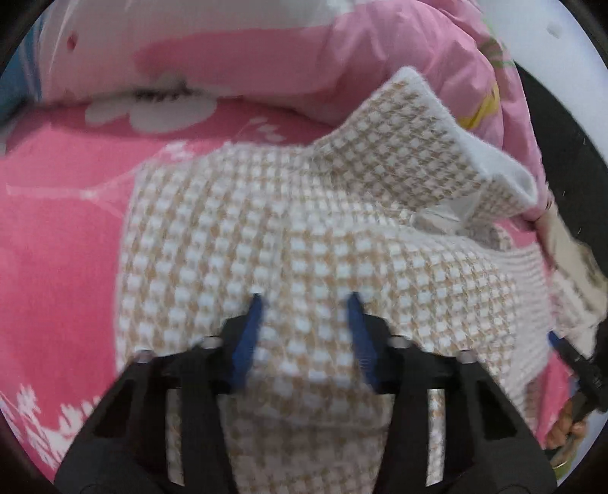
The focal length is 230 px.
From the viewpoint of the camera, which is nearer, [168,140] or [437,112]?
[437,112]

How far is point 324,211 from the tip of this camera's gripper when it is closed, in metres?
0.07

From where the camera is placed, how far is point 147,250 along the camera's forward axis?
0.10m

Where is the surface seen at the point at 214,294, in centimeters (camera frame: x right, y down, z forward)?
(-4.7, 2.6, 11.1)

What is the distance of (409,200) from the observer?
0.612 ft

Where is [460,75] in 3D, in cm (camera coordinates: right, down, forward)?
(17.3, -18.6, 16.7)

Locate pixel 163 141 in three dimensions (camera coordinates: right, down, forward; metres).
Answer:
(-0.133, -0.095, 0.175)

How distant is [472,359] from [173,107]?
1.027 feet

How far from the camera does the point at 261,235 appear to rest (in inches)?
5.37

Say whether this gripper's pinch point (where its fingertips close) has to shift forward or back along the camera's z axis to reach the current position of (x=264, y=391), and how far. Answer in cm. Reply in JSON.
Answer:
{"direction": "back", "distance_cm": 4.1}

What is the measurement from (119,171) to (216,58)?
0.416 feet

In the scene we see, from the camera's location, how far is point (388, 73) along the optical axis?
6.50 inches

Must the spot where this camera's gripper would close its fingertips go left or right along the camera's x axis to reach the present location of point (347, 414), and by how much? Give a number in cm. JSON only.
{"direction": "right", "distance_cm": 2.0}

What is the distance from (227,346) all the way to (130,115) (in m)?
0.27

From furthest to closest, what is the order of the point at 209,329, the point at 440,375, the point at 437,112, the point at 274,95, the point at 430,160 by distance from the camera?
the point at 274,95, the point at 430,160, the point at 437,112, the point at 209,329, the point at 440,375

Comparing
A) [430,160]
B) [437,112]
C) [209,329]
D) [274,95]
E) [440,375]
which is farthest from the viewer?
[274,95]

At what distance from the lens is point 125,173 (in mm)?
147

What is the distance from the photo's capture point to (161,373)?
0.06m

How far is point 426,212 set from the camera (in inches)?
8.18

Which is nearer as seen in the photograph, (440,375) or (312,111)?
(440,375)

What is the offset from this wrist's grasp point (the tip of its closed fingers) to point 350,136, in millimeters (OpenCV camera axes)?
(34, -115, 33)

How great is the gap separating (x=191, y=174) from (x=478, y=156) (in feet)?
0.75

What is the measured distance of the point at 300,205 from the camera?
16.4 cm

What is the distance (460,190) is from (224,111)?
0.798 ft

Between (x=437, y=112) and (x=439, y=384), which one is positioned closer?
(x=439, y=384)

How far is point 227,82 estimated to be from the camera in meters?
0.17

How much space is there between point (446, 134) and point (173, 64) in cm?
24.2
